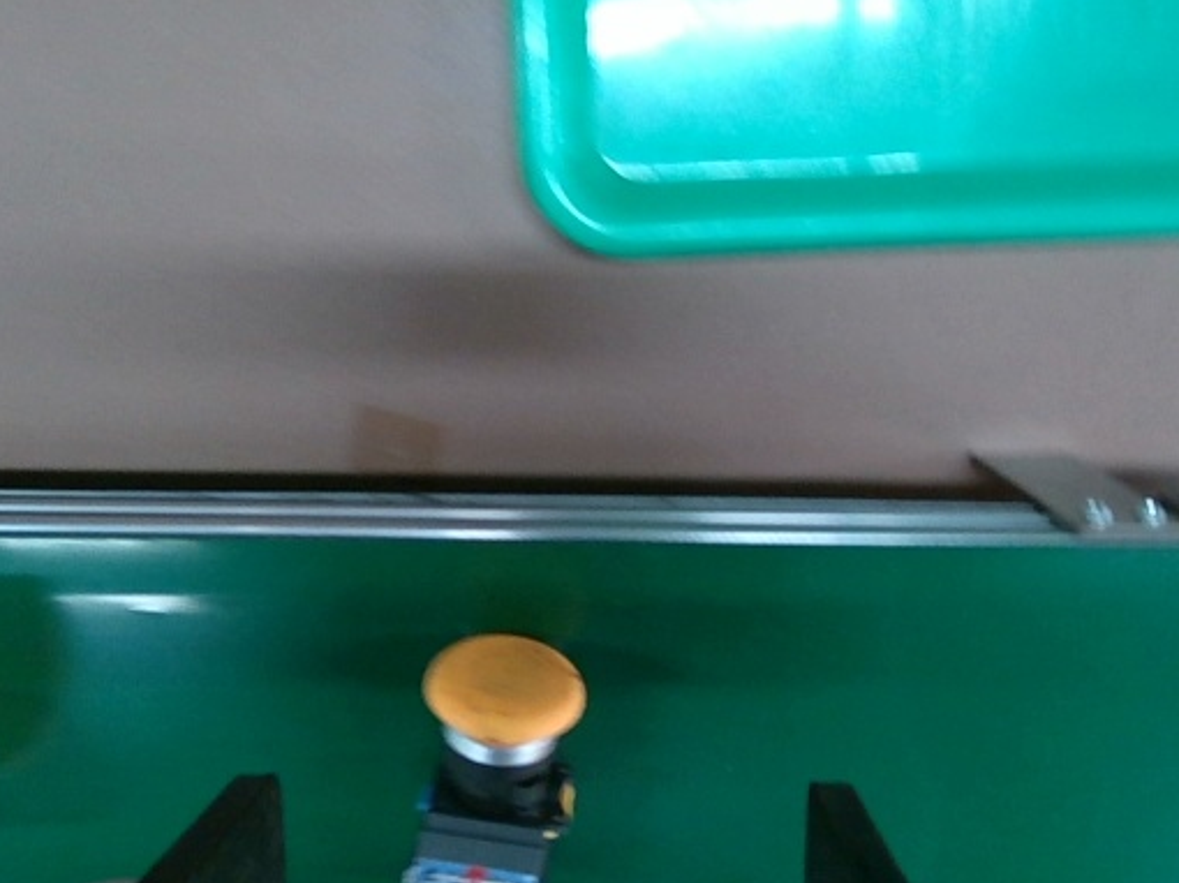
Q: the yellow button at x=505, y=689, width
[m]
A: I'd estimate 0.04 metres.
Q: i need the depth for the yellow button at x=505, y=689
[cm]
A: Close to 23 centimetres.
